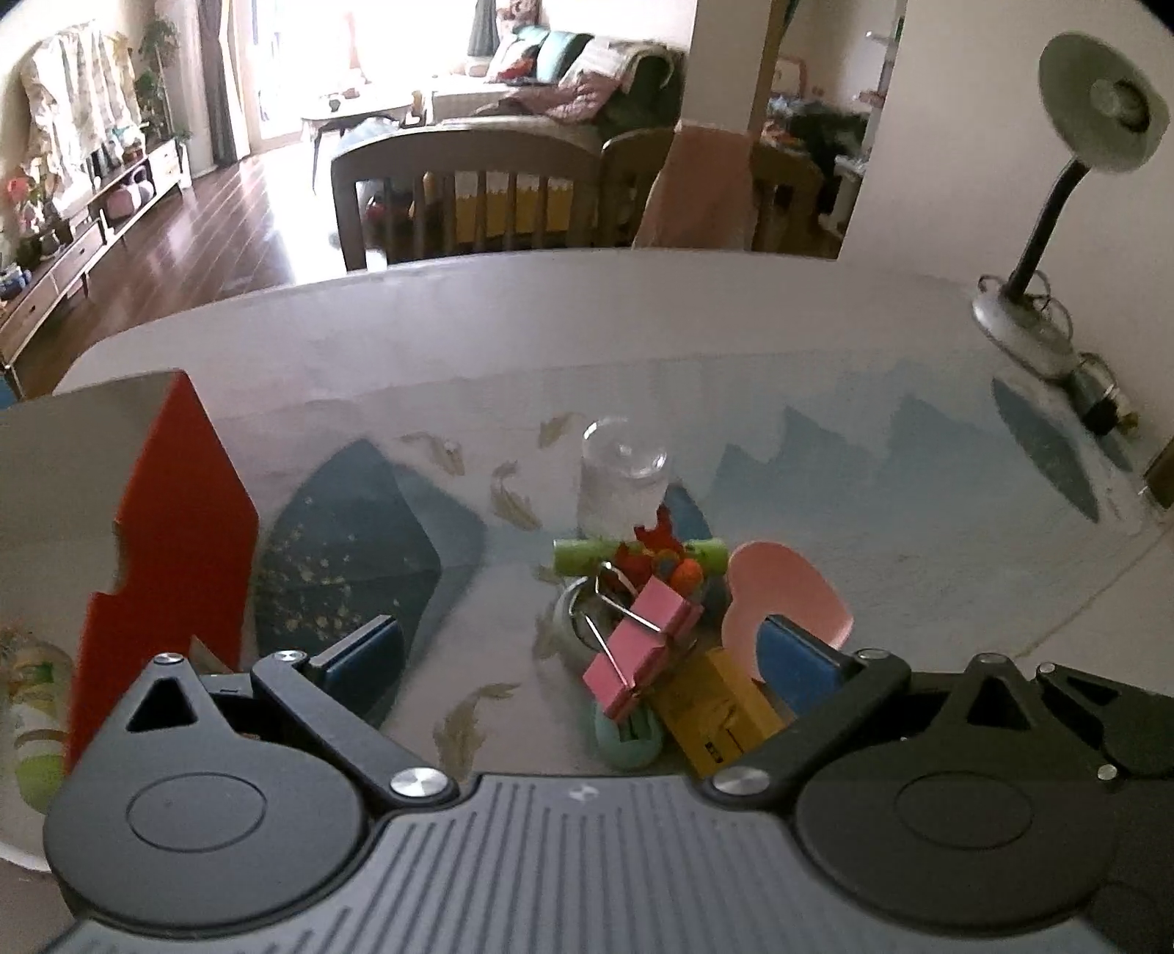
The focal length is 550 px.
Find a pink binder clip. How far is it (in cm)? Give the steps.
Pixel: (658, 617)
Edge pixels: (587, 686), (658, 579)
Size in pixels = sqrt((658 - 587)**2 + (686 - 579)**2) = 128 px
Real size ~ 4.9 cm
Distance from the camera = focal length * real size / size in pixels = 550 * 4.9 / 128 = 21.1 cm
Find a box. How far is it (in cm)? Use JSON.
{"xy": [128, 518], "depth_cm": 14.6}
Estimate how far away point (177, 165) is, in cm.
262.0
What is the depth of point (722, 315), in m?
0.440
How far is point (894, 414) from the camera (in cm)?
37.7
